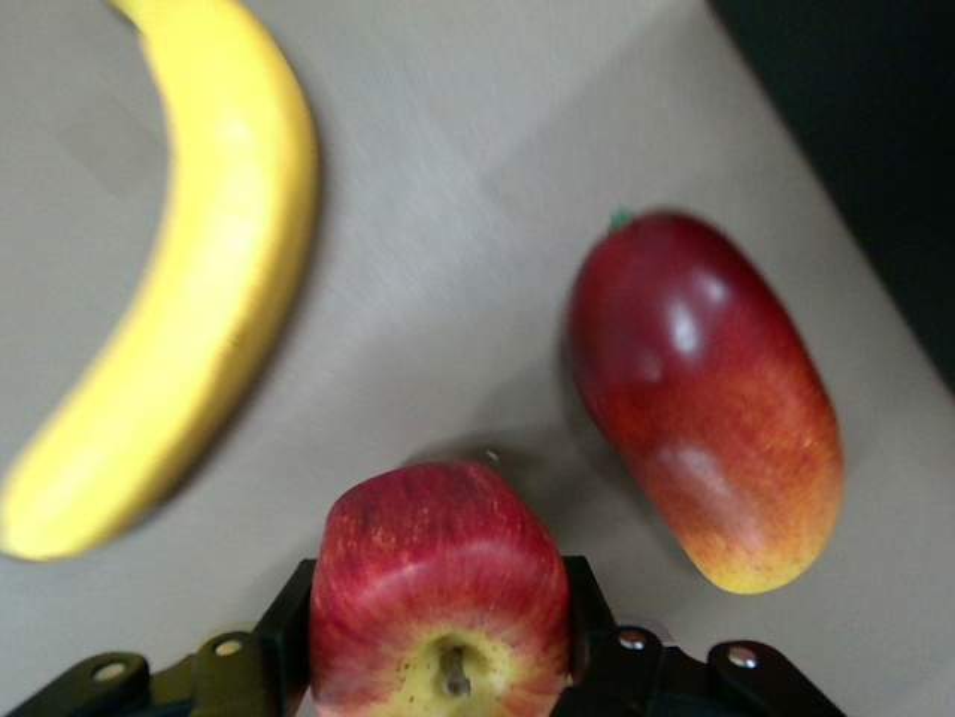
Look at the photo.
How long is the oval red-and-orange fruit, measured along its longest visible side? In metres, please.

0.111

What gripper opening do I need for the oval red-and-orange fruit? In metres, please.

0.059

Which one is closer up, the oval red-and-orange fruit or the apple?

apple

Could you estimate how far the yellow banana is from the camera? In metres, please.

0.161

